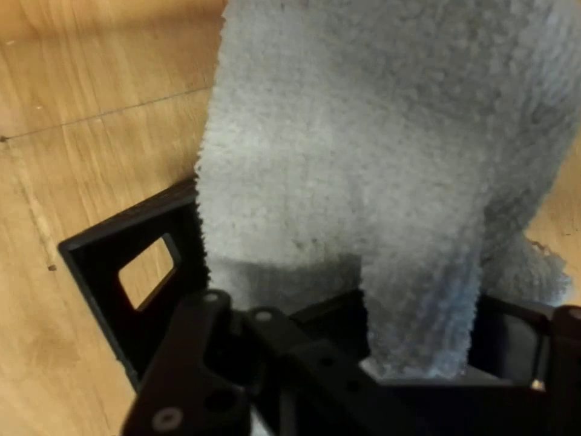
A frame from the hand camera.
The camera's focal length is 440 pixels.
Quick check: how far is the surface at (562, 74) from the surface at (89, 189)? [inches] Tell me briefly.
Taking depth into account, the surface at (562, 74) and the surface at (89, 189) are 10.6 in apart.
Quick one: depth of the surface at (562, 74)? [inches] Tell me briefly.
Seen from the camera, the surface at (562, 74) lies at a depth of 4.5 in.
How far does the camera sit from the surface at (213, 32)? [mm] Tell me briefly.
From the lens, the surface at (213, 32) is about 271 mm away.
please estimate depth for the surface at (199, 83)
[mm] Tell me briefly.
The distance from the camera to the surface at (199, 83) is 277 mm.
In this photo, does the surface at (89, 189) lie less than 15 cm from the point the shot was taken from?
No.
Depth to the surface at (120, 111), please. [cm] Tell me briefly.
In this image, the depth of the surface at (120, 111) is roughly 28.2 cm.
